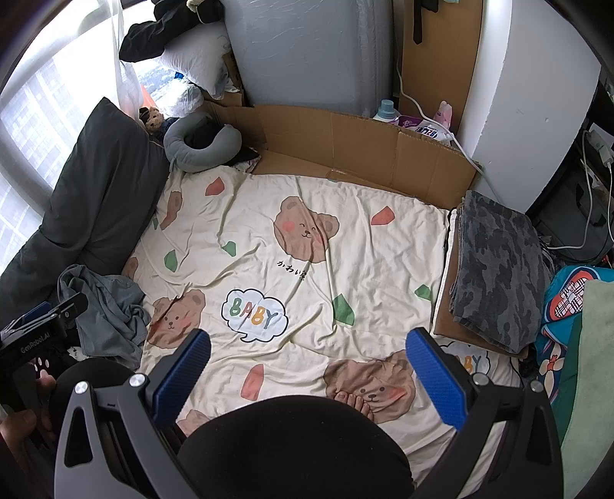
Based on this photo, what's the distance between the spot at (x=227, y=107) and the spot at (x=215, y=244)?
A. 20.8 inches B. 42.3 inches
A
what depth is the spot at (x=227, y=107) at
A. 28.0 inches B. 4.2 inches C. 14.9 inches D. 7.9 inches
A
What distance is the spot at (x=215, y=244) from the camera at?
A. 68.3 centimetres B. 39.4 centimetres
A
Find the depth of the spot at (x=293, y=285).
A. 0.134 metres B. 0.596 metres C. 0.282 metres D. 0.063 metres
B
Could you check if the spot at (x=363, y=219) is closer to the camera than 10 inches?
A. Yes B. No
B
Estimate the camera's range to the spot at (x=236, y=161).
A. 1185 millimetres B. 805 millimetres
B
